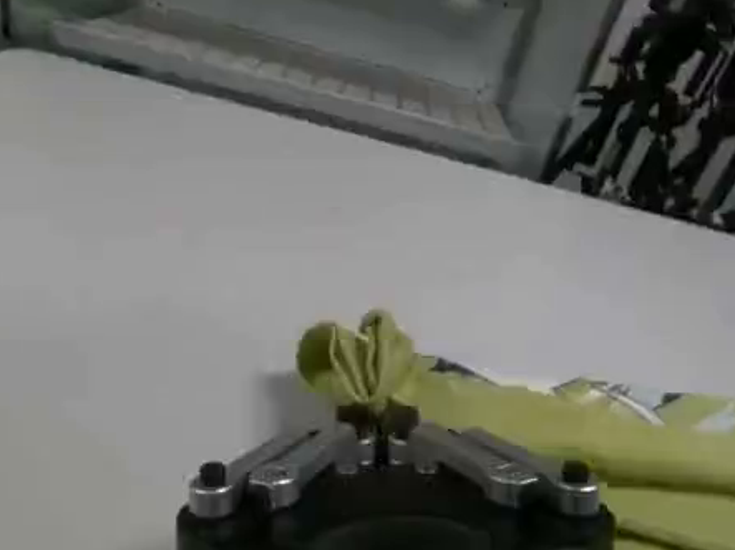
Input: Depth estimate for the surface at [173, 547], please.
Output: 0.174 m.
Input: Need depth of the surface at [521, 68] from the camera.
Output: 1.204 m.
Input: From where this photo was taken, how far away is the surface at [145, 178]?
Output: 0.393 m.
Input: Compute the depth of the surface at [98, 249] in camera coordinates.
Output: 0.303 m.
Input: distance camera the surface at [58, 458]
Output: 0.189 m.
